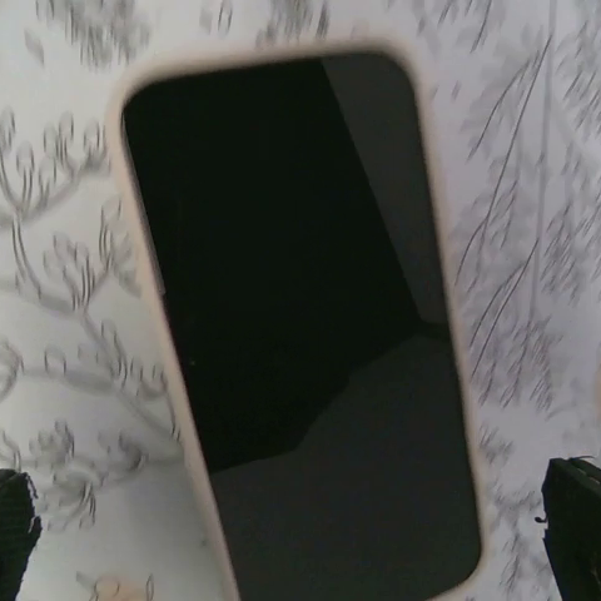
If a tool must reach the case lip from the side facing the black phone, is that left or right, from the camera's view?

Right

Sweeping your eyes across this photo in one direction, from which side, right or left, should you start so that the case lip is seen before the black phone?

Left

